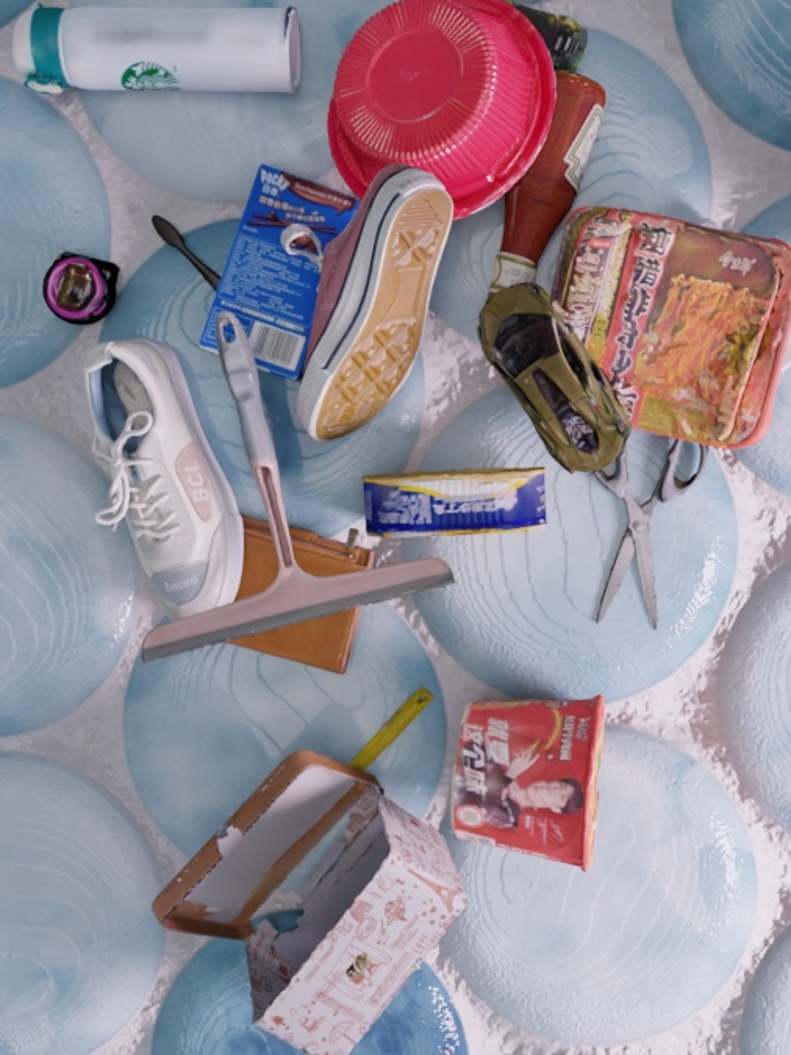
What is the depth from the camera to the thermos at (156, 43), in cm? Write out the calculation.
Opposite edges: (12, 49), (299, 50)
True span parallel to the image plane ≈ 23.0 cm
Span in pixels = √((299 − 12)² + (50 − 49)²) = 287 px
Focal length ≈ 1430 px
Distance from the camera = focal length × true span ÷ span in pixels = 1430 × 23.0 ÷ 287 = 114.6 cm
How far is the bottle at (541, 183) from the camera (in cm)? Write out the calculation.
Opposite edges: (583, 76), (489, 295)
True span parallel to the image plane ≈ 19.0 cm
Span in pixels = √((583 − 489)² + (295 − 76)²) = 238 px
Distance from the camera = focal length × true span ÷ span in pixels = 1430 × 19.0 ÷ 238 = 114.2 cm
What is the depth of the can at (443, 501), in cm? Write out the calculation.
Opposite edges: (364, 506), (545, 499)
True span parallel to the image plane ≈ 14.5 cm
Span in pixels = √((545 − 364)² + (506 − 499)²) = 181 px
Distance from the camera = focal length × true span ÷ span in pixels = 1430 × 14.5 ÷ 181 = 114.6 cm
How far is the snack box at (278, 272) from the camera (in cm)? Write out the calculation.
Opposite edges: (318, 184), (257, 366)
True span parallel to the image plane ≈ 15.6 cm
Span in pixels = √((318 − 257)² + (366 − 184)²) = 192 px
Distance from the camera = focal length × true span ÷ span in pixels = 1430 × 15.6 ÷ 192 = 116.2 cm
